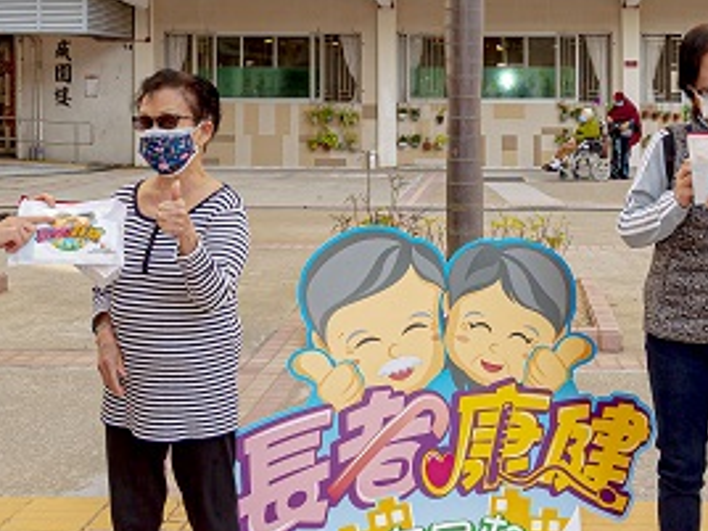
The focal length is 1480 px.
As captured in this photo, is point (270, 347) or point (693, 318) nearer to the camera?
point (693, 318)

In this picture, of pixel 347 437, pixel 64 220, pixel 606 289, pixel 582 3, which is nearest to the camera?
pixel 64 220

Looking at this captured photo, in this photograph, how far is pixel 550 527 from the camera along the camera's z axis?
4644mm

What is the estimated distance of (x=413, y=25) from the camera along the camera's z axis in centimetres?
3388

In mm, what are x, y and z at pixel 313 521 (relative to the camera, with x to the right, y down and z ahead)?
(-124, 776, 4453)

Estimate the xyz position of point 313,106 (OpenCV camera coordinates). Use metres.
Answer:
(-0.93, -3.61, 33.72)

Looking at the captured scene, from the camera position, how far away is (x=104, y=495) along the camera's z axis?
6103mm

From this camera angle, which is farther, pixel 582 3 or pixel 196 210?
pixel 582 3

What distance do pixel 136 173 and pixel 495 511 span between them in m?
26.6

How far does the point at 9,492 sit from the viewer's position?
244 inches

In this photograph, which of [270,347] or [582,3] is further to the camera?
[582,3]

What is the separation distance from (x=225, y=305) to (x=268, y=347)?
5473 mm

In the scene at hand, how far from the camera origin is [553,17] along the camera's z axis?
33587 mm

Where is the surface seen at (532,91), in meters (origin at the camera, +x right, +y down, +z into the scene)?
(4.07, -3.97, 33.66)

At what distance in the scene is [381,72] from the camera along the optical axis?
3343 cm

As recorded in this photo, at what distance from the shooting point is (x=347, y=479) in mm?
4485

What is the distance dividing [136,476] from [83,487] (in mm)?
2253

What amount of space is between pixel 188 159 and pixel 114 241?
30 cm

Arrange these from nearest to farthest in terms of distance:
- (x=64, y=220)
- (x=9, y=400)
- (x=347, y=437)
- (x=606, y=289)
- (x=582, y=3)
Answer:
(x=64, y=220)
(x=347, y=437)
(x=9, y=400)
(x=606, y=289)
(x=582, y=3)

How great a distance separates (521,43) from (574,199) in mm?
11936

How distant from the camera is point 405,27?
33.9 meters

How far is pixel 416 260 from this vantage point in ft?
15.1

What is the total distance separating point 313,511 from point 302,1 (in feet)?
99.2
